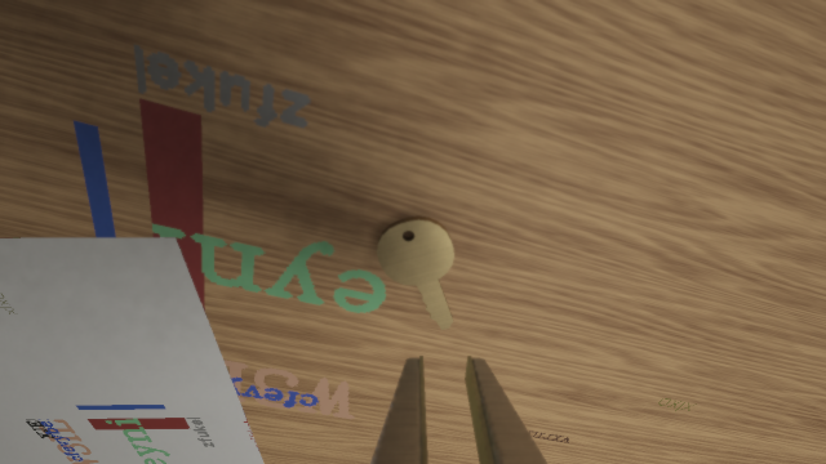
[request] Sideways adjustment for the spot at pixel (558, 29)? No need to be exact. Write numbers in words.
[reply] three centimetres right
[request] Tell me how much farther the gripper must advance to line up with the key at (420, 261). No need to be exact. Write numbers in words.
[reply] three centimetres
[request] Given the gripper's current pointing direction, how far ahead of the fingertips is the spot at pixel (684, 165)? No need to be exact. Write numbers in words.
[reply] three centimetres
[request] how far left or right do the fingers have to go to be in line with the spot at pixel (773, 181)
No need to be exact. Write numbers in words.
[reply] ten centimetres right
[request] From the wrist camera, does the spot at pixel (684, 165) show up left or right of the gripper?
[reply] right
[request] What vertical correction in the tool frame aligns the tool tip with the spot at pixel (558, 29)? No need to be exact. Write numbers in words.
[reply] eight centimetres up
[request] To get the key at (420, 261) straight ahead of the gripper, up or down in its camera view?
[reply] up
